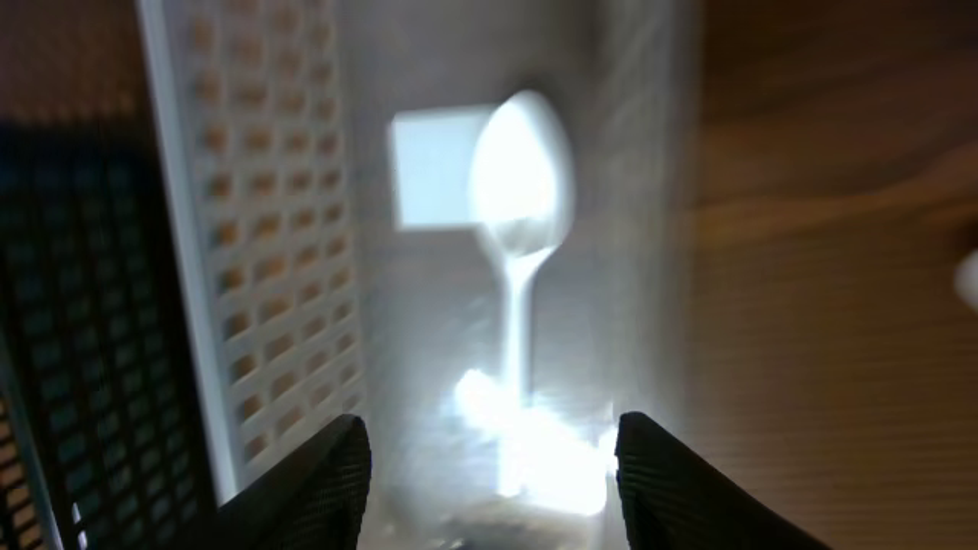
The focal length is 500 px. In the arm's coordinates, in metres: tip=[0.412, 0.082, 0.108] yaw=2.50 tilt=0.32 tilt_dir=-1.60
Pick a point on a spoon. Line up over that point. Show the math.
Spoon: at (521, 177)
Spot straight below the gripper: (538, 311)
Offset right in the image ≈ -0.008 m
Offset up in the image ≈ 0.055 m
Image right, in the arm's axes = (cos(yaw), sin(yaw)) = (cos(2.50), sin(2.50)) = (-0.801, 0.598)
Image up, in the arm's axes = (-sin(yaw), cos(yaw)) = (-0.598, -0.801)
Move = offset right × image right + offset up × image up = -0.008 × (-0.801, 0.598) + 0.055 × (-0.598, -0.801) = (-0.026, -0.049) m
New position = tip + move = (0.412, 0.082) + (-0.026, -0.049) = (0.386, 0.033) m
Distance to move = √((-0.026)² + (-0.049)²) = 0.055 m
Lined up to begin with (within 0.02 m)? 0.055 ≥ 0.02, so no
